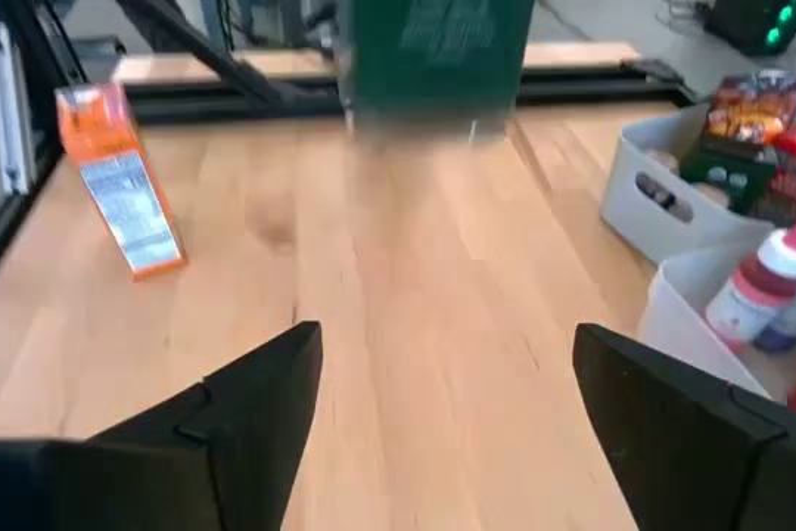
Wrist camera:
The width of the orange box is 0.04 m.
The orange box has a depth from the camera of 0.30 m.
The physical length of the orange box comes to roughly 0.14 m.
